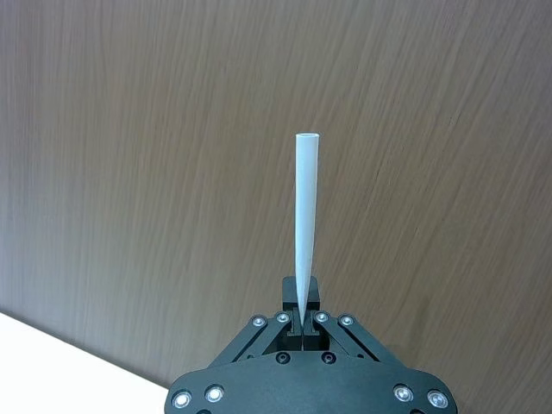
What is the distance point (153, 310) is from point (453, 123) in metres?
0.321

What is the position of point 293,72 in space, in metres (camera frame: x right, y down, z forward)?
(0.012, -0.100, 0.252)

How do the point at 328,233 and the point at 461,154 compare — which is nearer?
the point at 461,154

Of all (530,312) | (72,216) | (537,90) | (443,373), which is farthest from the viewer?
(72,216)

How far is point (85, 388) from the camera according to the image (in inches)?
13.57

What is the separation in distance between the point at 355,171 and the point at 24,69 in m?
0.310

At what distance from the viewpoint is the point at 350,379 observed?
0.104 m

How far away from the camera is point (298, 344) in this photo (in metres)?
0.135

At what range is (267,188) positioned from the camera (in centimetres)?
28.2

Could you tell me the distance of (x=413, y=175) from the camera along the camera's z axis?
25.2 cm

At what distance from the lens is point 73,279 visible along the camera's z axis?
1.194 feet

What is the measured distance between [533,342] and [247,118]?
11.28 inches

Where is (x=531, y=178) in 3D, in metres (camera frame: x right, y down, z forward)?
(0.177, -0.020, 0.233)

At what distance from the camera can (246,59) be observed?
0.258 m

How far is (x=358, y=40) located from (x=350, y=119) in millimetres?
54

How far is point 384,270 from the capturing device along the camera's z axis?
27.7cm

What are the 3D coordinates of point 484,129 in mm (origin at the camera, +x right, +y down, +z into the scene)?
(143, -54, 232)

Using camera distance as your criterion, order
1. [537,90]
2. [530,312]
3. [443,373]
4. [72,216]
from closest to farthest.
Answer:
[537,90]
[530,312]
[443,373]
[72,216]

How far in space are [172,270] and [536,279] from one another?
305 mm

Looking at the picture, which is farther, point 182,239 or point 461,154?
point 182,239

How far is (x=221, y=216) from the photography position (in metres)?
0.300

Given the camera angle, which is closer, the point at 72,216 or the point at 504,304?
the point at 504,304
